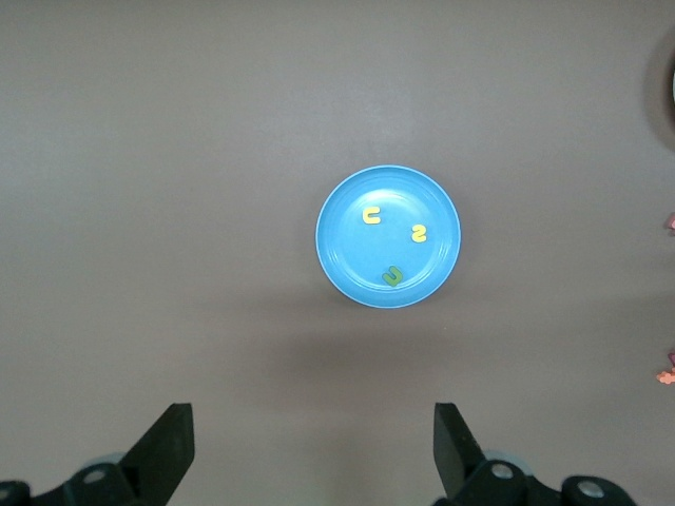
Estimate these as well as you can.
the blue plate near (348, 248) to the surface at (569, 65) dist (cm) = 38.3
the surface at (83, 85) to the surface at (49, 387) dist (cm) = 46.9
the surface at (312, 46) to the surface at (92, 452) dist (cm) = 71.7
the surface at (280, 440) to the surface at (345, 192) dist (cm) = 39.8
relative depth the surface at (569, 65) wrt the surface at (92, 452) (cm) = -12.2
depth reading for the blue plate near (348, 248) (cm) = 58.4
